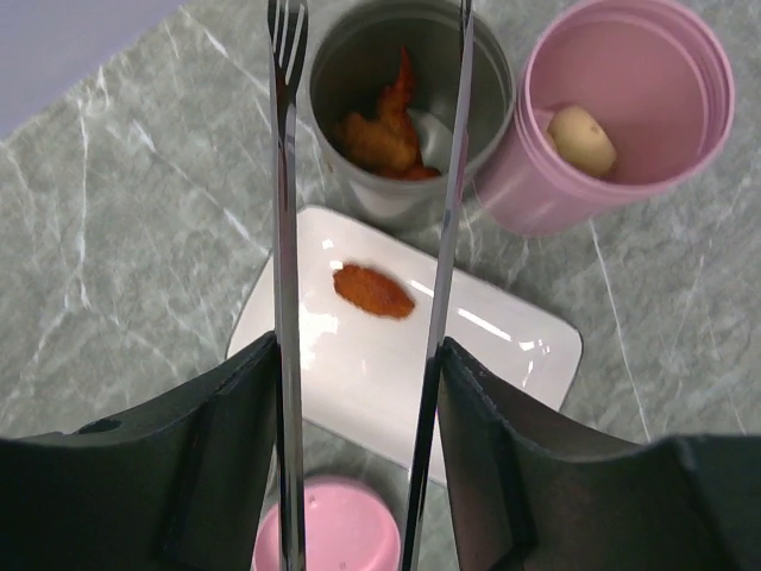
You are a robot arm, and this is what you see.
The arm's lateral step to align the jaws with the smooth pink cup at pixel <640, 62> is 15.7 centimetres right.
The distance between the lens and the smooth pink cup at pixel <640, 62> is 27.1 centimetres.
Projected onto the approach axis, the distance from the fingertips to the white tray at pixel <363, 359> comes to 11.3 centimetres.
